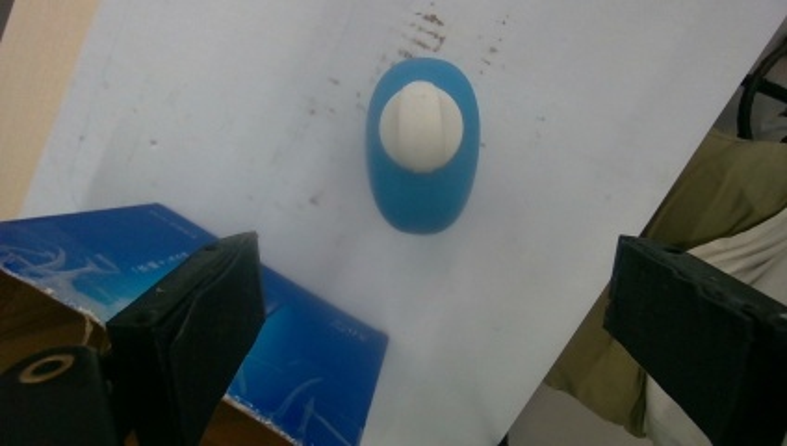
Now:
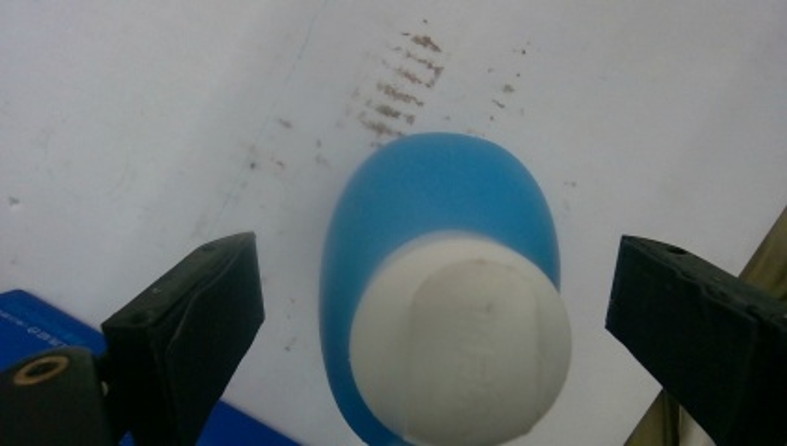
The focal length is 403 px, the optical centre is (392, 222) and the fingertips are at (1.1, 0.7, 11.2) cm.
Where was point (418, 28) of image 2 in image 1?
[427, 9]
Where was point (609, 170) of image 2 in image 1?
[571, 108]
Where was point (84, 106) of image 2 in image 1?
[199, 75]
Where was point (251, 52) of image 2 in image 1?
[310, 31]
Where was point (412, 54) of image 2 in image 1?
[423, 28]
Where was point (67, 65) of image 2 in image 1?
[188, 47]
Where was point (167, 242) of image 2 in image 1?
[254, 168]
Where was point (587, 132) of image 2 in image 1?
[553, 81]
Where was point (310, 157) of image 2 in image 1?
[352, 104]
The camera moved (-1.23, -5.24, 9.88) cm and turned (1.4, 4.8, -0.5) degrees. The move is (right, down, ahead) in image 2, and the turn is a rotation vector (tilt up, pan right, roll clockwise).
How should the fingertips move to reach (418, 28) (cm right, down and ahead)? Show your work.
Same point in image 1: (427, 9)
Lens distortion: small
Corrected for the turn = (427, 9) rotated by (-1.4, -4.8, 0.5) degrees = (395, 22)
Shift in x = 395 - 418 = -23 px
Pixels from centre = 395 - 392 = 3 px
Depth = (focal length · move right - pixels from centre · move ahead) / shift = (403 · (-1.23) - 3 · 9.88) / (-23) = (-495.69 - 29.64) / (-23) = -525.33 / (-23) = 22.8 cm
Right of the camera = (x - centre x) · depth / focal length = (418 - 392) · 22.8 / 403 = 1.5 cm
Down from the camera = (y - centre y) · depth / focal length = (28 - 222) · 22.8 / 403 = -11.0 cm
From the fingertips = (right, down, depth) - fingertips = (1.5, -11.0, 22.8) - (1.1, 0.7, 11.2) = (0.4, -11.7, 11.6) cm
Between the fingers? no
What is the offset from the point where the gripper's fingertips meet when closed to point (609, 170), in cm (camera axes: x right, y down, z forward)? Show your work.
Same point in image 1: (571, 108)
Lens distortion: small
Corrected for the turn = (571, 108) rotated by (-1.4, -4.8, 0.5) degrees = (532, 123)
Shift in x = 532 - 609 = -77 px
Pixels from centre = 532 - 392 = 140 px
Depth = (focal length · move right - pixels from centre · move ahead) / shift = (403 · (-1.23) - 140 · 9.88) / (-77) = (-495.69 - 1383.2) / (-77) = -1878.89 / (-77) = 24.4 cm
Right of the camera ≈ 13.3 cm
Down from the camera ≈ -3.2 cm
From the fingertips = (right, down, depth) - fingertips = (13.3, -3.2, 24.4) - (1.1, 0.7, 11.2) = (12.2, -3.9, 13.2) cm
Between the fingers? no
